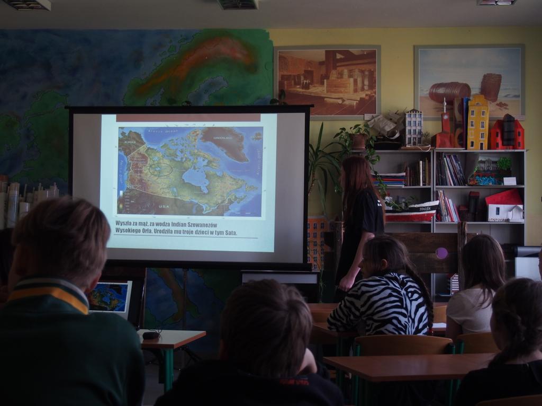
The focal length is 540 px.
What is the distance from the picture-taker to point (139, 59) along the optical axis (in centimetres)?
541

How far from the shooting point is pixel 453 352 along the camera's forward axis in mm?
2109

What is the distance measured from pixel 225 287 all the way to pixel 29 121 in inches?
102

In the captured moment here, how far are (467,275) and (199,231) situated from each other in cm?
205

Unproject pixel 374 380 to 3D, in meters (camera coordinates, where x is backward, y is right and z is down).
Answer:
(-1.66, 0.32, 0.54)

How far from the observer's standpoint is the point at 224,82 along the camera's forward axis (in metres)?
5.34

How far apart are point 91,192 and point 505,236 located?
3.78 m

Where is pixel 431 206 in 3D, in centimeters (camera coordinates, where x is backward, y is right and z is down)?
(-492, 145, 3)

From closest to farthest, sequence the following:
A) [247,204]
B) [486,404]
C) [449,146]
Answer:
[486,404] → [247,204] → [449,146]

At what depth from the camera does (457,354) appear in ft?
7.14

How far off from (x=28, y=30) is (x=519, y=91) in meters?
4.89

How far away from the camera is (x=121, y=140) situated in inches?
164

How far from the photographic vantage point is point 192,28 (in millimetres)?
5371

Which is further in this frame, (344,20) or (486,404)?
(344,20)

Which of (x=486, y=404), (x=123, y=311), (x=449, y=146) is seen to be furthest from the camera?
(x=449, y=146)

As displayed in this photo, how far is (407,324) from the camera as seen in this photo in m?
2.41

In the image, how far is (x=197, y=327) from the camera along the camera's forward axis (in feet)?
17.3

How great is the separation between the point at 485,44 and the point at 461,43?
0.75 feet

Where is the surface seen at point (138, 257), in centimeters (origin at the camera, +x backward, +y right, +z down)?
(-409, -100, 41)

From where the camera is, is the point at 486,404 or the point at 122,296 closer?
the point at 486,404

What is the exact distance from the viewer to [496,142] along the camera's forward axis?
16.6 feet

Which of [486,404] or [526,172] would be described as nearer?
[486,404]

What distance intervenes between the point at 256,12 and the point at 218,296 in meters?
2.67
